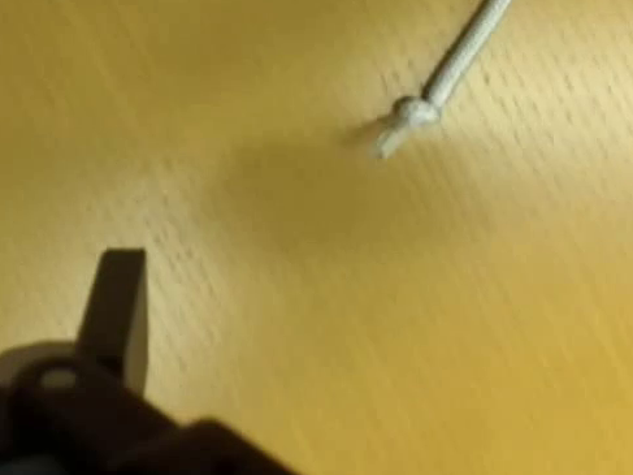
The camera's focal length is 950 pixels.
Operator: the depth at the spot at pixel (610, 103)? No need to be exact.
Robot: 32 cm.
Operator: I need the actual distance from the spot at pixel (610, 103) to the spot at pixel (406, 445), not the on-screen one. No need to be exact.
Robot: 13 cm.
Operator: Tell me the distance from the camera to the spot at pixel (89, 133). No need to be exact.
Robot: 31 cm.
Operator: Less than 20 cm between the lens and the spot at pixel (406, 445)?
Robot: No.
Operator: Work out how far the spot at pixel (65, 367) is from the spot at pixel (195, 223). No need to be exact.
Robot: 21 cm.
